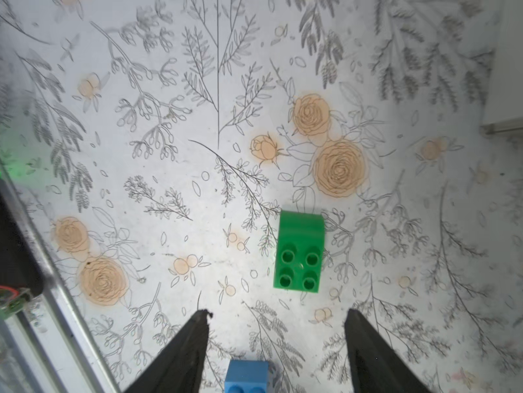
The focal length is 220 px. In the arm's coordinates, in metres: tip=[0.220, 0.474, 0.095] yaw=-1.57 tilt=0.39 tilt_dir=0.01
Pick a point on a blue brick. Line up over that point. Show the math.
Blue brick: at (246, 376)
Spot straight below the gripper: (278, 271)
Offset right in the picture ~ -0.023 m
Offset up in the picture ~ -0.083 m
Picture right, in the arm's axes = (cos(yaw), sin(yaw)) = (cos(-1.57), sin(-1.57)) = (0.001, -1.000)
Picture up, in the arm's axes = (-sin(yaw), cos(yaw)) = (1.000, 0.001)
Move = offset right * picture right + offset up * picture up = -0.023 * (0.001, -1.000) + (-0.083) * (1.000, 0.001) = (-0.083, 0.023) m
New position = tip + move = (0.220, 0.474) + (-0.083, 0.023) = (0.137, 0.497) m
Length of the move = sqrt((-0.083)**2 + 0.023**2) = 0.086 m
Lined up before the move (within 0.02 m)? 0.086 >= 0.02, so no
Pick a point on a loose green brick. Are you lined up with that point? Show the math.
Loose green brick: at (300, 252)
Spot straight below the gripper: (278, 271)
Offset right in the picture ~ 0.014 m
Offset up in the picture ~ 0.013 m
Picture right, in the arm's axes = (cos(yaw), sin(yaw)) = (cos(-1.57), sin(-1.57)) = (0.001, -1.000)
Picture up, in the arm's axes = (-sin(yaw), cos(yaw)) = (1.000, 0.001)
Move = offset right * picture right + offset up * picture up = 0.014 * (0.001, -1.000) + 0.013 * (1.000, 0.001) = (0.013, -0.014) m
New position = tip + move = (0.220, 0.474) + (0.013, -0.014) = (0.233, 0.460) m
Length of the move = sqrt(0.013**2 + (-0.014)**2) = 0.019 m
Lined up (within 0.02 m)? 0.019 < 0.02, so yes
